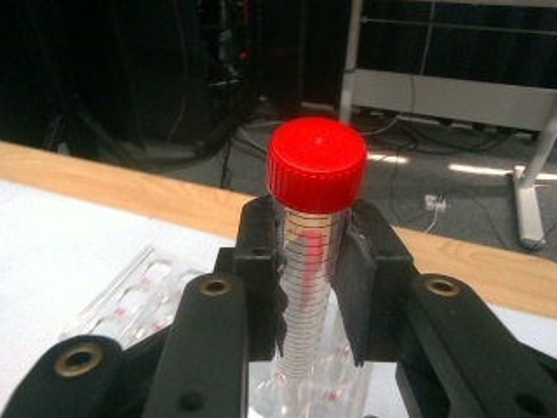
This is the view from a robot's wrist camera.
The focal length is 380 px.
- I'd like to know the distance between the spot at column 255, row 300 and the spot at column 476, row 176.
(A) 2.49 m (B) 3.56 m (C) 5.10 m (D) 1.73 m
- D
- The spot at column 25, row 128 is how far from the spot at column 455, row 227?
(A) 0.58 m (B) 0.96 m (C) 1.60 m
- C
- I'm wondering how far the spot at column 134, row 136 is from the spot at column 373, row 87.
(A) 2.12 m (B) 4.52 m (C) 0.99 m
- C
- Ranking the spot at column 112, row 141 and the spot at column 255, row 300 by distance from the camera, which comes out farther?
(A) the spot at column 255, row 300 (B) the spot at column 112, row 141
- B
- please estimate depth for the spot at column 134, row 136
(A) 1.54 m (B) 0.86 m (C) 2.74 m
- A
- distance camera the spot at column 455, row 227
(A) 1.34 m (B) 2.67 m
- A
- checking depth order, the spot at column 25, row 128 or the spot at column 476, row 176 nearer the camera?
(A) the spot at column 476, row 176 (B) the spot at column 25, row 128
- B
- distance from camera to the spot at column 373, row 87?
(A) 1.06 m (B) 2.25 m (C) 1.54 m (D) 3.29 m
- C
